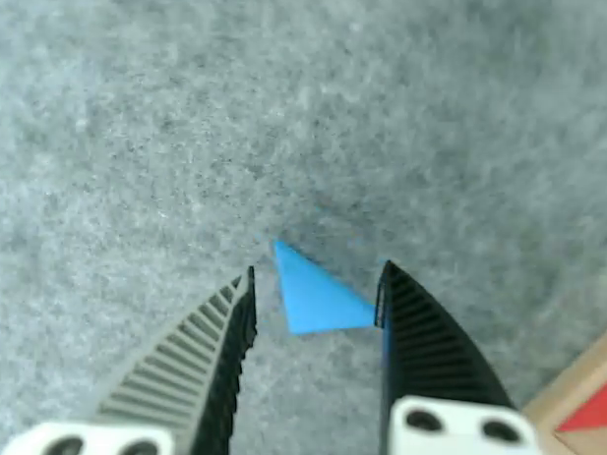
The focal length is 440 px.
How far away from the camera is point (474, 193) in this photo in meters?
0.160

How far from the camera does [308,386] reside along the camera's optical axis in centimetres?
17.6

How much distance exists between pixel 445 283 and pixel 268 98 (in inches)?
3.70

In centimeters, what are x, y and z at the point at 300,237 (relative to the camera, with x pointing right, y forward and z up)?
(-0.1, 15.8, -0.4)

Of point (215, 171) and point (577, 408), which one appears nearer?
point (215, 171)

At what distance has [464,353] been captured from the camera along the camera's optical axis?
9.2cm

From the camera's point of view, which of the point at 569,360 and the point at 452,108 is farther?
the point at 569,360

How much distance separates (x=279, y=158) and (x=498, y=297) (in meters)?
0.100

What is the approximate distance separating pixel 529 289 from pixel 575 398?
49 mm

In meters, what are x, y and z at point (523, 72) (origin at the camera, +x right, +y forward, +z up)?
(0.074, 0.151, 0.052)

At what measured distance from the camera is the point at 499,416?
0.076 metres

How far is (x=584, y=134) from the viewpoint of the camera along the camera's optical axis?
6.23 inches

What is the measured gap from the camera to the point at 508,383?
0.184m

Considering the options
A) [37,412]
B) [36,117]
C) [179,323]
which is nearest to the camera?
[179,323]

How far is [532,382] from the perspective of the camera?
0.606 ft

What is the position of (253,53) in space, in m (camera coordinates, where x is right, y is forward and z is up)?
(-0.016, 0.142, 0.056)

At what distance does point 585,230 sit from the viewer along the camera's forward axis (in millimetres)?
168

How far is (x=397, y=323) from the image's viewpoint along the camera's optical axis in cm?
10.1

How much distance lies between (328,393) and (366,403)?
1.7cm

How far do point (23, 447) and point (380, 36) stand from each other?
13.9 centimetres

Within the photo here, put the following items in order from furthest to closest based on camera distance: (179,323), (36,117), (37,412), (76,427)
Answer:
(37,412) > (36,117) > (179,323) > (76,427)

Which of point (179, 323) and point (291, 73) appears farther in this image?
point (291, 73)

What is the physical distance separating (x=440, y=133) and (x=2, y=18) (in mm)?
143
